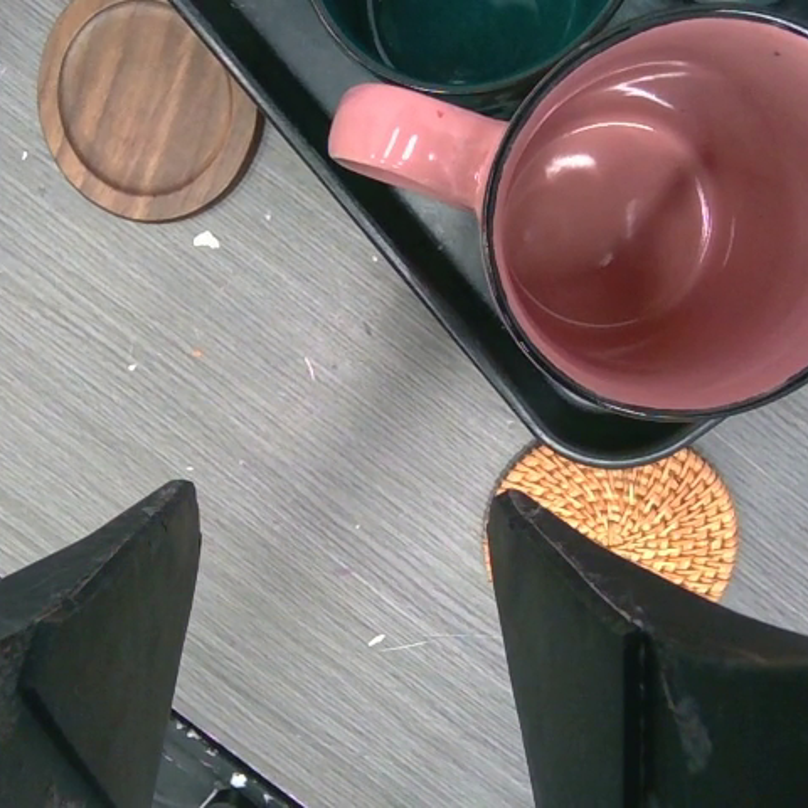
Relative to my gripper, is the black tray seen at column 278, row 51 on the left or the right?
left
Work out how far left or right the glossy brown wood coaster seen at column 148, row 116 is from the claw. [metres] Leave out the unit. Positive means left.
0.076
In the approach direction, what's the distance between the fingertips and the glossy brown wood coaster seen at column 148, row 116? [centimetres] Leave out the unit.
18.4
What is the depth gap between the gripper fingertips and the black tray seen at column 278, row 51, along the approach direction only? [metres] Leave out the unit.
0.193
